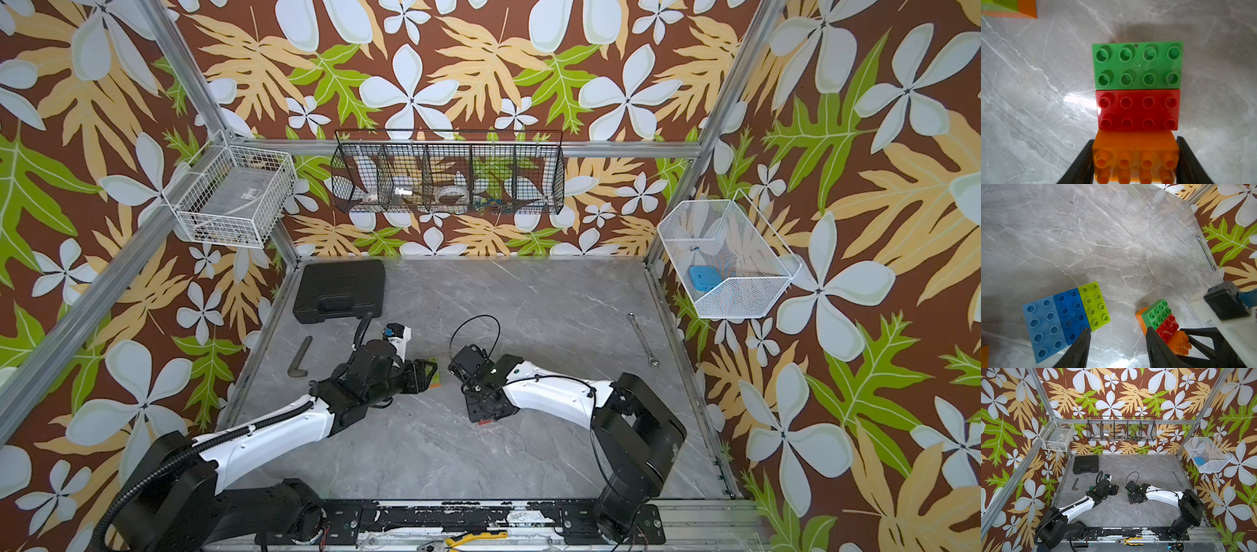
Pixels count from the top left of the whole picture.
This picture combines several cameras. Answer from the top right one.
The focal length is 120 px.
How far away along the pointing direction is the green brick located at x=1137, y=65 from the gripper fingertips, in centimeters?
1.5 centimeters.
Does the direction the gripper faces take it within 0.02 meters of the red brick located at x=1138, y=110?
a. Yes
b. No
b. No
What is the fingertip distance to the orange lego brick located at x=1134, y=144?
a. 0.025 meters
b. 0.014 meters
b. 0.014 meters
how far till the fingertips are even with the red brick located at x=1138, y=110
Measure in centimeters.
0.6 centimeters.
